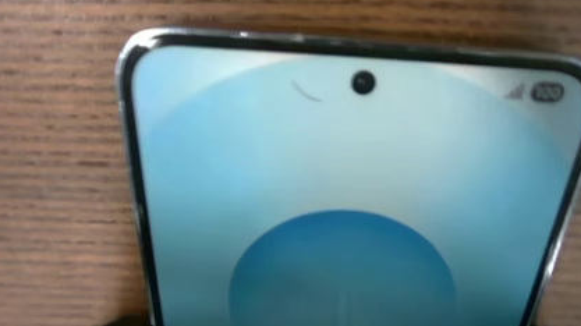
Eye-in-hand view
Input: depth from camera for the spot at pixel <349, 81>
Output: Maybe 0.063 m.
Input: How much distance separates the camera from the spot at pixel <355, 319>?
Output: Depth: 0.079 m.
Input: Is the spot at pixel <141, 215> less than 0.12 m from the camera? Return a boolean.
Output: true
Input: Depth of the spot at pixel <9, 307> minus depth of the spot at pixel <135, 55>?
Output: The spot at pixel <9, 307> is farther by 0.032 m.
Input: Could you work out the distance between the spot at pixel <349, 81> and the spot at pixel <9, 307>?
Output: Estimated: 0.086 m.
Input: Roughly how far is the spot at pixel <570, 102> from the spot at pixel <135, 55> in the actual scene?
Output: The distance is about 0.062 m.
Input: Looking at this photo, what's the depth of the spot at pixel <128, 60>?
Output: Depth: 0.067 m.
